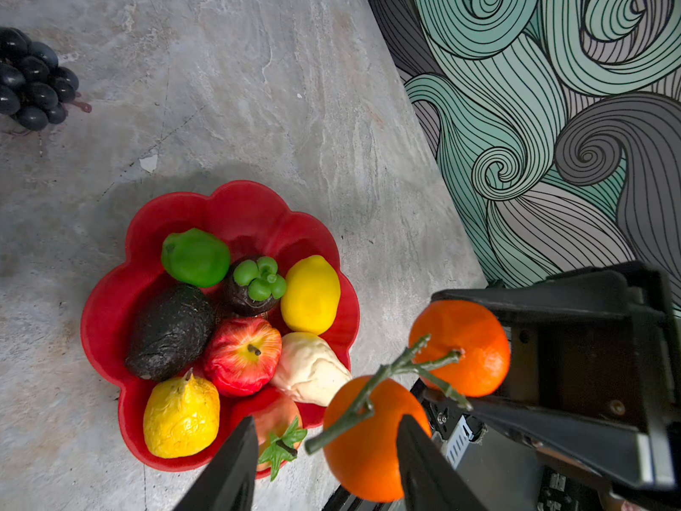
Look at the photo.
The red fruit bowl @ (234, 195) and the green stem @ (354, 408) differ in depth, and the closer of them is the green stem.
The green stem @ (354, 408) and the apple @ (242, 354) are 16.2 centimetres apart.
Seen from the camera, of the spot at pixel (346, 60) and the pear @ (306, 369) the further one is the spot at pixel (346, 60).
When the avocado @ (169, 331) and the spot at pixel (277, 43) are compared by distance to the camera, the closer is the avocado @ (169, 331).
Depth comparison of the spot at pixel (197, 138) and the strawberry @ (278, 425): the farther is the spot at pixel (197, 138).
